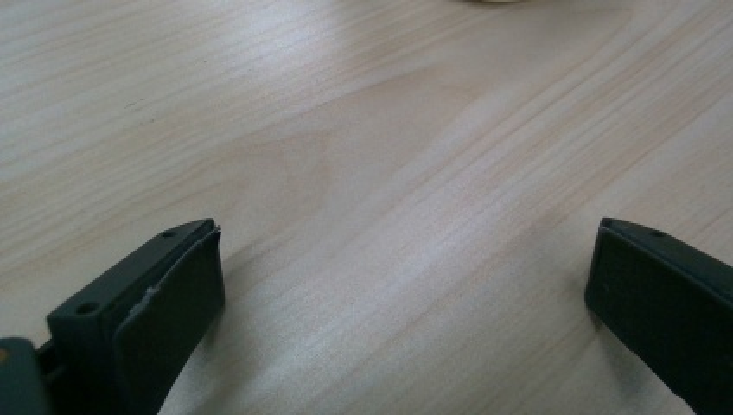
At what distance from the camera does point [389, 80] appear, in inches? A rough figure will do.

5 in

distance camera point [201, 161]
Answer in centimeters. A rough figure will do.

12 cm

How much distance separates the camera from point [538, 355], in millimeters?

92 mm

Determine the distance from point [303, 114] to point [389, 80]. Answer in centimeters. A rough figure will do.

3 cm

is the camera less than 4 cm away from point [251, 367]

no

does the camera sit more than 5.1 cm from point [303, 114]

yes

